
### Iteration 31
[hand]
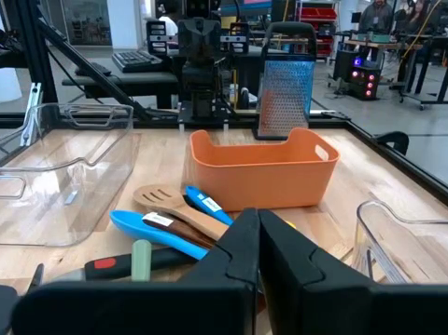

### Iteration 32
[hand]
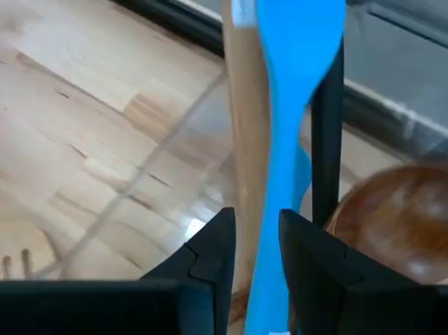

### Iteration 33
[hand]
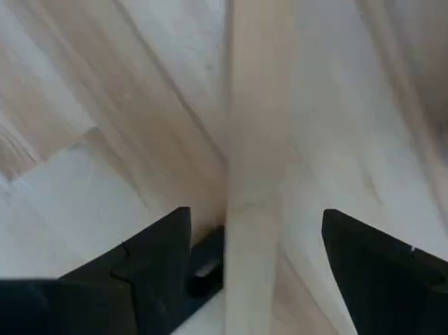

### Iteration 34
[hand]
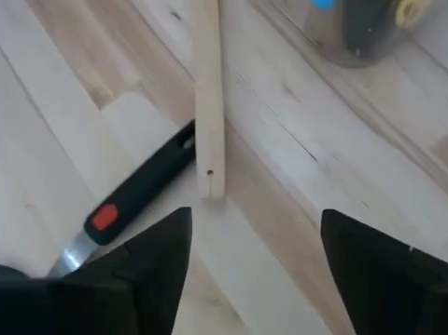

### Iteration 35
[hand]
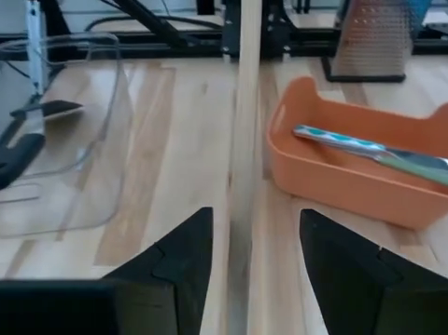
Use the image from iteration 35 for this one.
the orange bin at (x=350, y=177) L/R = Right
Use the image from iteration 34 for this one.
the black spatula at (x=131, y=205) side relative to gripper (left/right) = Left
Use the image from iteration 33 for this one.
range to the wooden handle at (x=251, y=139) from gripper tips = 3 cm
